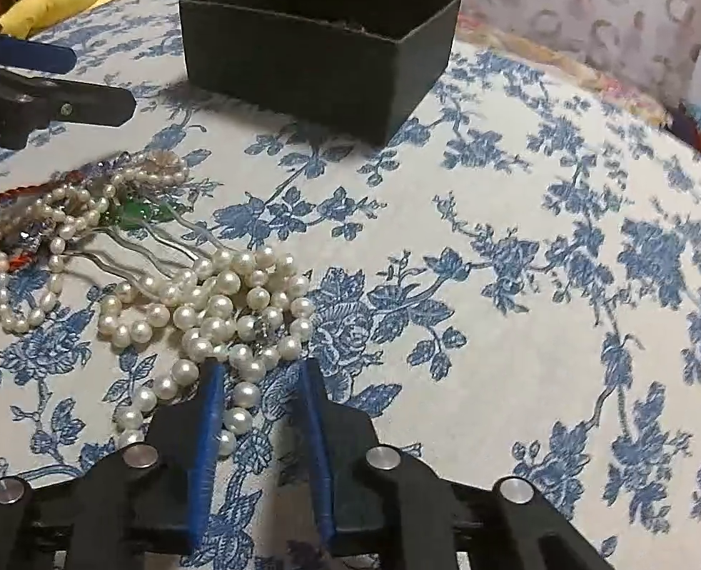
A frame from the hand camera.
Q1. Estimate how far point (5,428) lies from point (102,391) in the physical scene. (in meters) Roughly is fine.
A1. 0.04 meters.

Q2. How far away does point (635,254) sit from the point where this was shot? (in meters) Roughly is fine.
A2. 0.19 meters.

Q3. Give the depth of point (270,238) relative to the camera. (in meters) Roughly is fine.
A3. 0.17 meters.

